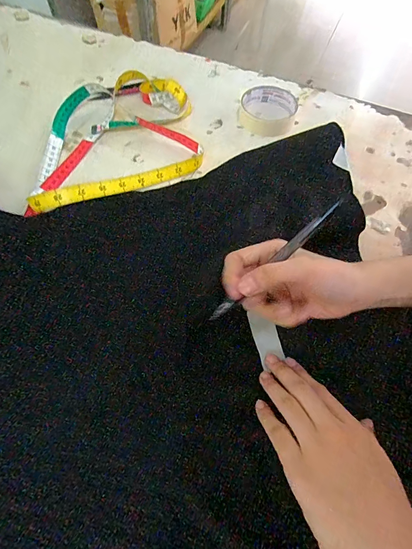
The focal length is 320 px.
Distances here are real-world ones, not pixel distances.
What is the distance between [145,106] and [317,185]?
286 millimetres

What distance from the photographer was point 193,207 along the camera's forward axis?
0.429 metres

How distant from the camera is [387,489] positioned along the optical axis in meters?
0.197

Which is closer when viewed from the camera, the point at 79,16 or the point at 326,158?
the point at 326,158

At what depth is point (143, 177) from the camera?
400 mm

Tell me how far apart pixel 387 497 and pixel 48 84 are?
648 mm

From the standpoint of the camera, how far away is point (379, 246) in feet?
1.208

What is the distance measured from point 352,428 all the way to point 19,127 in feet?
1.757

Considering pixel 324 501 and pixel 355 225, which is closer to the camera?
pixel 324 501

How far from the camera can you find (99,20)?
4.538 ft

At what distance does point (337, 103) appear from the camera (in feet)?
1.600

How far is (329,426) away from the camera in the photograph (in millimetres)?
228

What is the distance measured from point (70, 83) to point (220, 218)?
33.5 cm

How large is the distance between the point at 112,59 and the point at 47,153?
244 mm

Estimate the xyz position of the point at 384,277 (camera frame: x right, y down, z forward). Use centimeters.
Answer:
(15.0, 0.3, 26.8)

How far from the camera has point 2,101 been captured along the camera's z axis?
48.2 cm

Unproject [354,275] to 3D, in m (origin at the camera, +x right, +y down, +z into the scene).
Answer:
(0.123, 0.001, 0.264)

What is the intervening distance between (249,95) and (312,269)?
354mm

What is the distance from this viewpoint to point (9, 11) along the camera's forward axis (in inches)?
24.08

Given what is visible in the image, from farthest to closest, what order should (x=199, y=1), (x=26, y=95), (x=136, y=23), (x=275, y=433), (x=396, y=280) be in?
(x=199, y=1) → (x=136, y=23) → (x=26, y=95) → (x=396, y=280) → (x=275, y=433)

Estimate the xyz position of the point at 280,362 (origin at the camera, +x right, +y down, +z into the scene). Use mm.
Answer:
(68, 81, 291)

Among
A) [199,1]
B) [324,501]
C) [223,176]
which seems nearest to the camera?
[324,501]

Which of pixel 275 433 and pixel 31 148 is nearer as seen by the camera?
pixel 275 433
